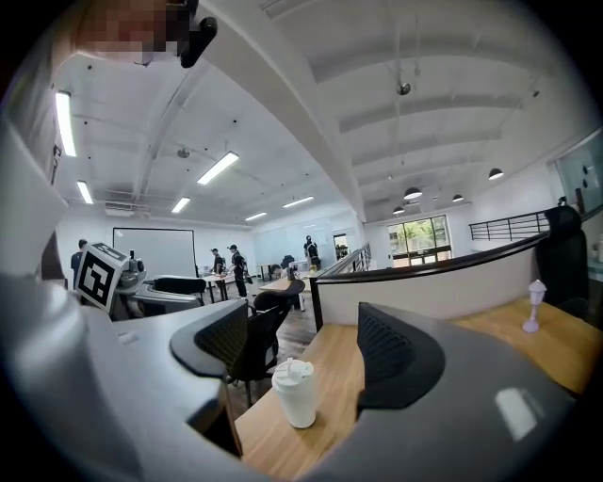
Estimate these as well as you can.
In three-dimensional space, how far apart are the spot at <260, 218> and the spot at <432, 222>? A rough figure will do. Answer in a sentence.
The actual distance between the spot at <260, 218> and the spot at <432, 222> is close to 8.4 m.
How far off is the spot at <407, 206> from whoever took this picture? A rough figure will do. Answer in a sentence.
The spot at <407, 206> sits 5.8 m from the camera.
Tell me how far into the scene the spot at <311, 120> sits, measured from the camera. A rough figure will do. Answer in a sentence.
The range from the camera to the spot at <311, 120> is 1.0 m.
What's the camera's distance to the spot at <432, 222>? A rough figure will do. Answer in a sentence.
The distance from the camera to the spot at <432, 222> is 5.4 m.
